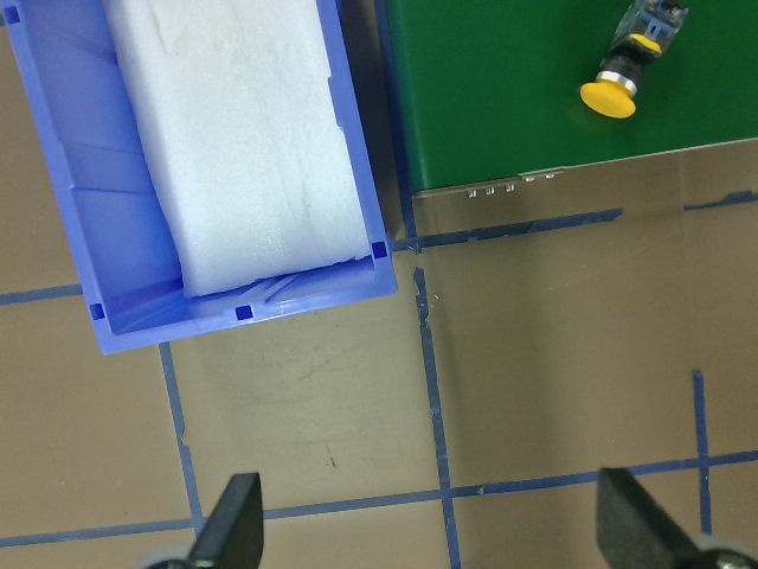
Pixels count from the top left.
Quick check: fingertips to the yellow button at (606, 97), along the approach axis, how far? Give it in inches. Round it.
~9 in
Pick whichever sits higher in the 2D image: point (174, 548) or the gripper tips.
the gripper tips
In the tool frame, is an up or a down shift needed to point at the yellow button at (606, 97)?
up
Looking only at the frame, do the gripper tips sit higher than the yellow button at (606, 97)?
no
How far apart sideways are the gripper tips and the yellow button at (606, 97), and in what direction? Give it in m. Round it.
0.14 m right
